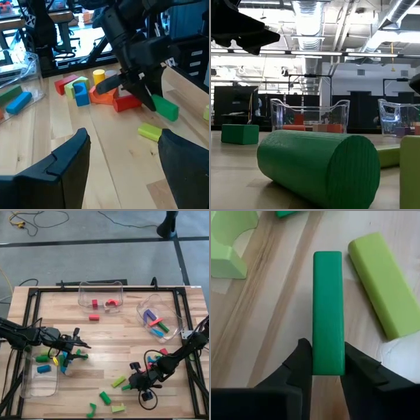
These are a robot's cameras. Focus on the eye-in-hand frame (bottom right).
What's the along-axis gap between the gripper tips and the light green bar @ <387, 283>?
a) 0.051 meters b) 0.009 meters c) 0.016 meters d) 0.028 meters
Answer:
d) 0.028 meters
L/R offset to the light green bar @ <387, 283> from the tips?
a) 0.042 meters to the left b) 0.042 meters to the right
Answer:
b) 0.042 meters to the right
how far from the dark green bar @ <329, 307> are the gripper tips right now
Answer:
0.031 meters.
